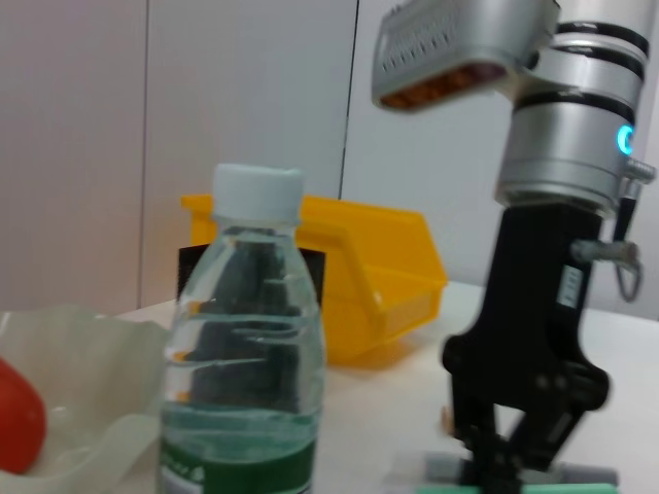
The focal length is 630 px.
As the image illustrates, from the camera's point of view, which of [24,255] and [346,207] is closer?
[24,255]

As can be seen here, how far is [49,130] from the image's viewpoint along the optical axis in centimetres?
51.5

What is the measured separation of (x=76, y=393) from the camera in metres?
0.41

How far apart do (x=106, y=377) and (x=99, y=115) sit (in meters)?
0.25

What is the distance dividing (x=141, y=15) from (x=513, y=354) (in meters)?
0.46

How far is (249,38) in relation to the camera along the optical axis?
2.321 feet

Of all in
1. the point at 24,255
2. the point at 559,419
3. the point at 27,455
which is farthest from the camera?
the point at 24,255

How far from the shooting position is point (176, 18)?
60.9cm

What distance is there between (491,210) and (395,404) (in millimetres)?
462

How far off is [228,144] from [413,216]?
0.781 ft

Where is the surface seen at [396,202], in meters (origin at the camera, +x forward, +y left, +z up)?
(0.918, -0.109, 0.070)

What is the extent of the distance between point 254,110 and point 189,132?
11.3 centimetres

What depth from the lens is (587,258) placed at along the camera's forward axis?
29.5 cm

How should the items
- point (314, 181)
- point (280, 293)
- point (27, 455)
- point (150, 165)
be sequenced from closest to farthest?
point (280, 293) → point (27, 455) → point (150, 165) → point (314, 181)

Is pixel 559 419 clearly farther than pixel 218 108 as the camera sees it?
No

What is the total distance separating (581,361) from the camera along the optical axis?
0.951ft

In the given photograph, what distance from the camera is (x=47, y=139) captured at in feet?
1.69

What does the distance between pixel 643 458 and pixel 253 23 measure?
56.7 centimetres

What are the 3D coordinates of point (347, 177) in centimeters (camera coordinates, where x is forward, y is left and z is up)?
(94.6, -3.8, 11.0)

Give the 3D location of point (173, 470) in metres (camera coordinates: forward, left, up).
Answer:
(0.218, 0.051, -0.076)

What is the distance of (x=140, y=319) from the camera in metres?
0.61

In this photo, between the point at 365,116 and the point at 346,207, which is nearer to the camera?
the point at 346,207

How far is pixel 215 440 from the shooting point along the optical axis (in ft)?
0.69
